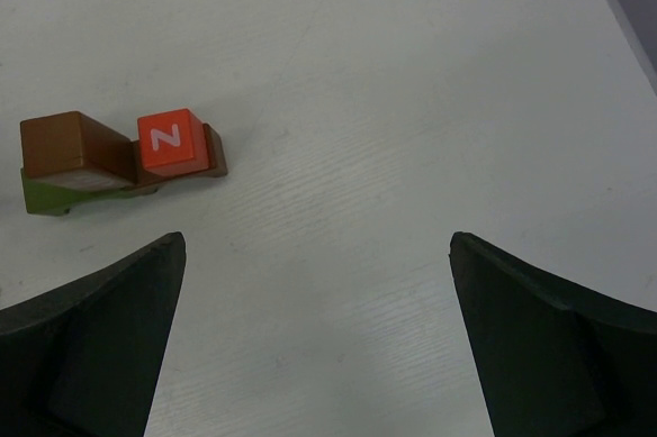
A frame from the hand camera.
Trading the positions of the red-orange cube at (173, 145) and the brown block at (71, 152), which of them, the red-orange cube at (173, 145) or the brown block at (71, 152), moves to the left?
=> the red-orange cube
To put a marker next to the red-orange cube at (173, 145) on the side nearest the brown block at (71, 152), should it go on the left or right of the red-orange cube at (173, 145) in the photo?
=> left
